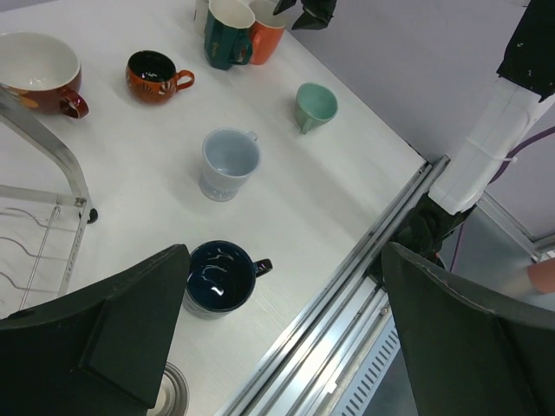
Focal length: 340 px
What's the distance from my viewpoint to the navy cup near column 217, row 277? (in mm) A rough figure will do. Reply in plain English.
The range from the camera to the navy cup near column 217, row 277 is 481 millimeters.
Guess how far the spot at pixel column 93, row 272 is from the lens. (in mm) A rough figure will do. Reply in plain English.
The spot at pixel column 93, row 272 appears at a camera distance of 441 millimeters.
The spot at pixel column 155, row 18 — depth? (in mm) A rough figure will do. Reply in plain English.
The spot at pixel column 155, row 18 is at a depth of 681 millimeters.
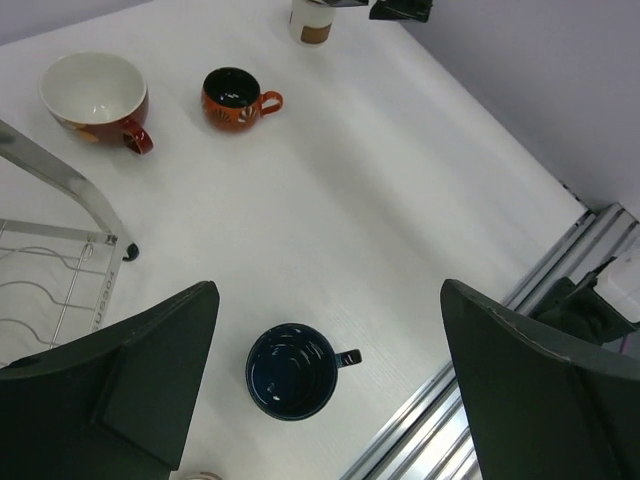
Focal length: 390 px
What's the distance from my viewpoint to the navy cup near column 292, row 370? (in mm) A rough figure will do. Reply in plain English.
The range from the camera to the navy cup near column 292, row 370 is 430 millimeters.
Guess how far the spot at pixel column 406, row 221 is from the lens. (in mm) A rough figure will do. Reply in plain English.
The spot at pixel column 406, row 221 appears at a camera distance of 567 millimeters.
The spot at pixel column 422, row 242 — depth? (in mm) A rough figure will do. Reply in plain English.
The spot at pixel column 422, row 242 is at a depth of 559 millimeters.
